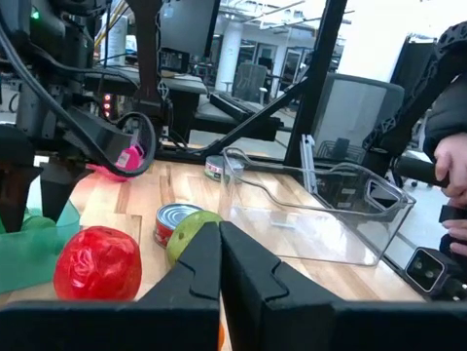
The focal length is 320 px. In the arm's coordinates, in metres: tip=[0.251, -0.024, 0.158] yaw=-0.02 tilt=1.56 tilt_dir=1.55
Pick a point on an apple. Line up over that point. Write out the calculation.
Apple: at (98, 263)
Where the gripper would land: below the picture
Error right in the picture: about -0.073 m
Error up in the picture: about 0.127 m
Picture right, in the arm's axes = (cos(yaw), sin(yaw)) = (cos(-0.02), sin(-0.02)) = (1.000, -0.020)
Picture up, in the arm's axes = (-sin(yaw), cos(yaw)) = (0.020, 1.000)
Move = error right * picture right + error up * picture up = -0.073 * (1.000, -0.020) + 0.127 * (0.020, 1.000) = (-0.070, 0.128) m
New position = tip + move = (0.251, -0.024) + (-0.070, 0.128) = (0.181, 0.104) m
Length of the move = sqrt((-0.070)^2 + 0.128^2) = 0.146 m
Lined up before the move (within 0.02 m)? 0.146 >= 0.02, so no
